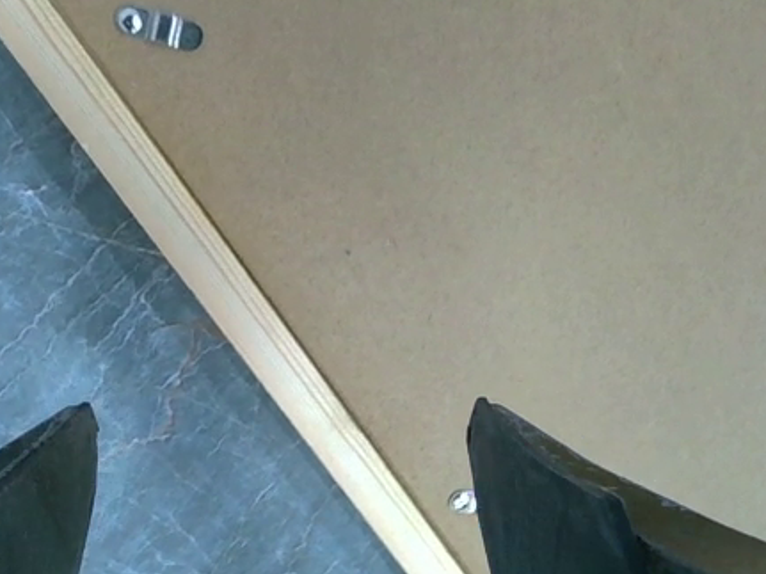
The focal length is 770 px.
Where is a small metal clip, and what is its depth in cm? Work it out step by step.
Pixel: (159, 27)
Edges: (115, 16), (201, 38)
Size in the image = sqrt((201 - 115)^2 + (38 - 16)^2) = 89 px
Actual size ≈ 2.3 cm
Depth = focal length * actual size / size in the image = 770 * 2.3 / 89 = 19.9 cm
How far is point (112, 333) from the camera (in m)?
0.23
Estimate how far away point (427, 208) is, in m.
0.23
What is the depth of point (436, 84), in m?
0.22
